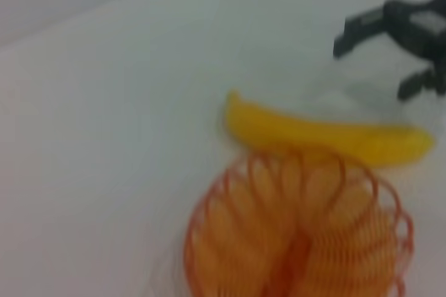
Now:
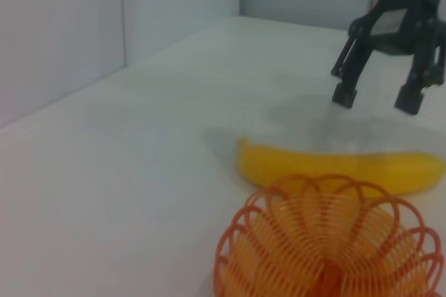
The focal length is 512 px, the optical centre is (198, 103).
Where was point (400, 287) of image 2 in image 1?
[366, 266]
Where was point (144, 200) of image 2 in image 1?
[128, 148]
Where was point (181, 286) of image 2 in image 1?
[155, 241]
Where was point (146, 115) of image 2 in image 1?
[138, 55]
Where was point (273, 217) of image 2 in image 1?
[252, 183]
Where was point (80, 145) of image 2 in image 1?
[68, 82]
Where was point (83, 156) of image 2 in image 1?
[70, 95]
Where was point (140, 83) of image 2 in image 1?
[135, 20]
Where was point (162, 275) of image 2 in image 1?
[137, 228]
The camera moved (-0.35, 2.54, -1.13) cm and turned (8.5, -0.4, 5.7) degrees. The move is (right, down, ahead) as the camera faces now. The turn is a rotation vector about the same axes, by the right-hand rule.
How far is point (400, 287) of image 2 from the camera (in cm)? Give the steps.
Match in image 1: (366, 266)
Lens distortion: small
With the camera's turn undone = (366, 266) rotated by (-8.5, 0.4, -5.7) degrees = (400, 336)
Disparity in y = 336 - 287 = 49 px
Pixels from centre = 336 - 103 = 233 px
Depth = (focal length * move down - pixels from centre * move ahead) / disparity = (512 * 2.54 - 233 * (-1.13)) / 49 = (1300.48 - (-263.29)) / 49 = 1563.77 / 49 = 31.9 cm
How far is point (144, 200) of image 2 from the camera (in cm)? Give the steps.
Match in image 1: (128, 148)
Lens distortion: small
With the camera's turn undone = (128, 148) rotated by (-8.5, 0.4, -5.7) degrees = (139, 233)
Disparity in y = 233 - 200 = 33 px
Pixels from centre = 233 - 103 = 130 px
Depth = (focal length * move down - pixels from centre * move ahead) / disparity = (512 * 2.54 - 130 * (-1.13)) / 33 = (1300.48 - (-146.9)) / 33 = 1447.38 / 33 = 43.9 cm
